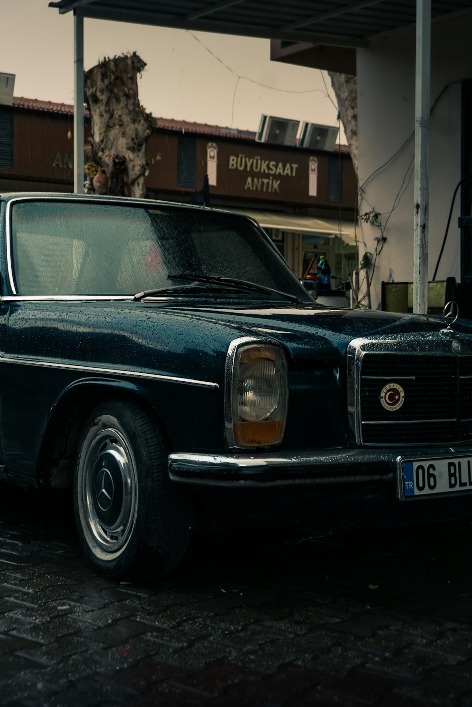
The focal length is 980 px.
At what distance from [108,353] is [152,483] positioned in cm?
58

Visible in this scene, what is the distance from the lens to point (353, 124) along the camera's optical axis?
61.7ft

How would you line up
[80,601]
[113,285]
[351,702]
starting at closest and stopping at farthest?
[351,702]
[80,601]
[113,285]

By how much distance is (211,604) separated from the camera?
11.7 feet

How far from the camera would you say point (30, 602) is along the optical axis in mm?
3582

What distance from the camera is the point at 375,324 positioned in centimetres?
392

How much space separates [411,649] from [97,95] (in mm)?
13736

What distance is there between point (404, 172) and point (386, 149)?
0.48 metres

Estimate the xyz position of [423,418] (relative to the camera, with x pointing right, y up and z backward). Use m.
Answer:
(0.73, -0.25, -3.83)

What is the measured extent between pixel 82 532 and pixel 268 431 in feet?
3.39

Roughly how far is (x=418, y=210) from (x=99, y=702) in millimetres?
6033

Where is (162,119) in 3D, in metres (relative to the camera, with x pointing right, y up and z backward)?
(-2.28, 7.21, -30.19)

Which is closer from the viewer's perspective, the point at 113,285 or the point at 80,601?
the point at 80,601

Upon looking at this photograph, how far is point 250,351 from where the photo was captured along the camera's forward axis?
3473mm

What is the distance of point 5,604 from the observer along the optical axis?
11.7 feet

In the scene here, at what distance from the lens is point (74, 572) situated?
4.00 metres

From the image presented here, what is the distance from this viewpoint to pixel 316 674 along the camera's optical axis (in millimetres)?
2854

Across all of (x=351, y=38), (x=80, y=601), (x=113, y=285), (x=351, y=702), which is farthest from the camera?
(x=351, y=38)

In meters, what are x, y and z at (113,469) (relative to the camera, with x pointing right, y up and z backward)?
(-0.48, -0.46, -3.86)

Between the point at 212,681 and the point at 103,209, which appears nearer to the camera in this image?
the point at 212,681

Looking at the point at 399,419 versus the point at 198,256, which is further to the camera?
the point at 198,256

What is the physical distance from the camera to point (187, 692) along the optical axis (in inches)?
107

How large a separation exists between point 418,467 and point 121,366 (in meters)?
1.19
